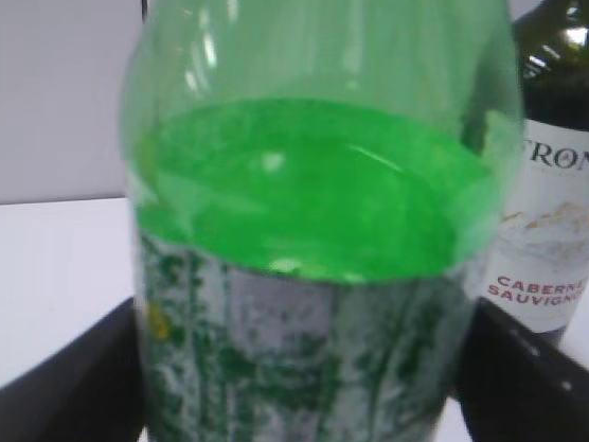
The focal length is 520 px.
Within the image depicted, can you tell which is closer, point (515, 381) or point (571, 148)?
point (515, 381)

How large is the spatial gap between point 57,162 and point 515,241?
315 millimetres

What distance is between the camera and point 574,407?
2.96 inches

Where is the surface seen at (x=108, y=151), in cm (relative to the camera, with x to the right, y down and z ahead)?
(-13.8, -5.2, 38.7)

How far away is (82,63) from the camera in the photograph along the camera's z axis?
13.55 inches

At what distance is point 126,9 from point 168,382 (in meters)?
0.308

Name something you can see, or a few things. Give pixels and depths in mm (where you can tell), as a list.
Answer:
- wine bottle (570, 169): 176 mm
- sprite (321, 223)

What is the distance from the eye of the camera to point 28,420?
72 mm

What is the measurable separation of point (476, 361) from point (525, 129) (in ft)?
0.338

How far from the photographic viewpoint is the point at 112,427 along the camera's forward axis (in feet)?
0.316

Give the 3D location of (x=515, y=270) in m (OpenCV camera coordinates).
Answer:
(0.085, 0.019, 0.201)

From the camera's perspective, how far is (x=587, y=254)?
0.198 m

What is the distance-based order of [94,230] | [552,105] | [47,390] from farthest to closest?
[94,230], [552,105], [47,390]

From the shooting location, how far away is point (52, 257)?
302mm

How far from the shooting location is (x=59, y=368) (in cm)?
8.8

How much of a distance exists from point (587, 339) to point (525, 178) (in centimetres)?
16.1

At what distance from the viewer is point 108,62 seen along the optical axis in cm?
34.8

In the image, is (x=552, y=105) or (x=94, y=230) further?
(x=94, y=230)
